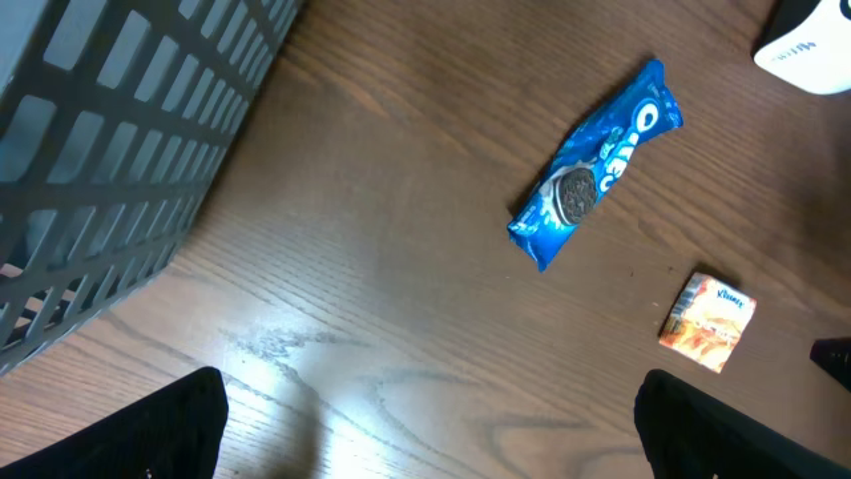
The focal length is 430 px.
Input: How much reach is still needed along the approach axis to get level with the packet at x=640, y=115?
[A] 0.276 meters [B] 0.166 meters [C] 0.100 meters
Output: A
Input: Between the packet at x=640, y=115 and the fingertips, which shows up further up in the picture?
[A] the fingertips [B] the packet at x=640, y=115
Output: B
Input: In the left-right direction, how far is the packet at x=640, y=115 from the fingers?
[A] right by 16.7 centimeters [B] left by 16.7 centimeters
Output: A
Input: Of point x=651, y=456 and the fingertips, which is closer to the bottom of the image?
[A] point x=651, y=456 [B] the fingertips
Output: A
